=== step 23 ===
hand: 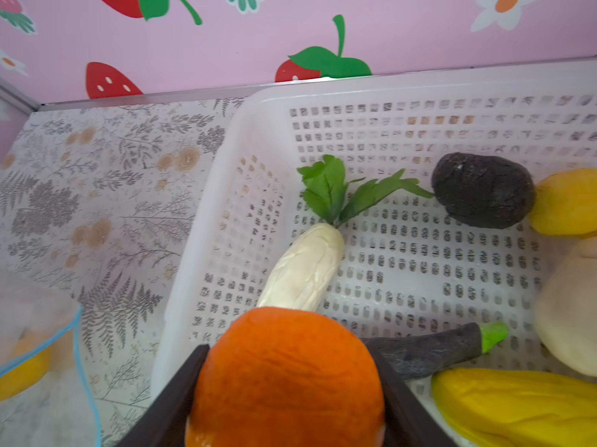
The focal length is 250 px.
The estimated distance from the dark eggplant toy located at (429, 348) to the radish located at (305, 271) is 11.0cm.
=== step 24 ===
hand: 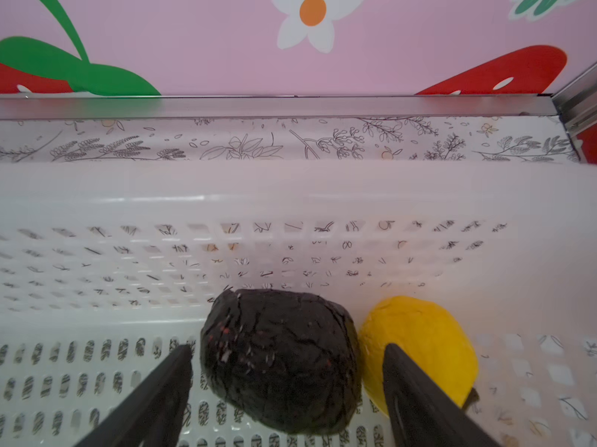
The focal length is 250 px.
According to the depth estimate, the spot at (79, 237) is 8.1cm from the camera.
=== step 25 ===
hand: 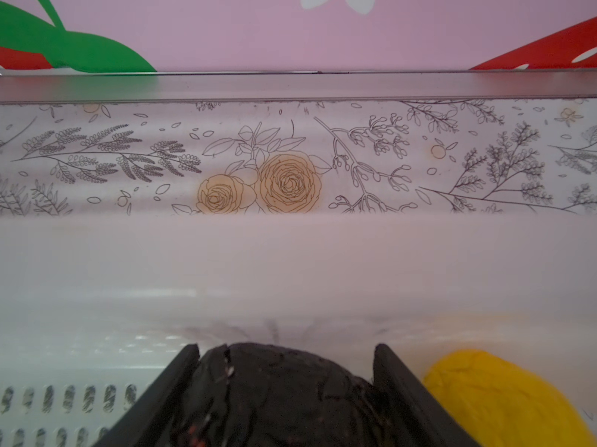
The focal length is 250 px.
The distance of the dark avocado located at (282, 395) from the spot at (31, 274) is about 15.0cm.
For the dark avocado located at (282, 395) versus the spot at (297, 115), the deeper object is the spot at (297, 115).
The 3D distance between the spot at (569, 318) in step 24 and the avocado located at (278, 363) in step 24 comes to 11.1cm.
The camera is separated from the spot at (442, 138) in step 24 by 21.6cm.
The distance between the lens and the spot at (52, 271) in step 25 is 12.8cm.
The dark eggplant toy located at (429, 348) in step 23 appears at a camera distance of 19.9cm.
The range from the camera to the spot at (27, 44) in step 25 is 15.7cm.
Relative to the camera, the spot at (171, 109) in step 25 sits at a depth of 15.9cm.
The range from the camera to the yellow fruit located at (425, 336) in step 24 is 11.2cm.
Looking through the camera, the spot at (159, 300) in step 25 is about 12.8cm away.
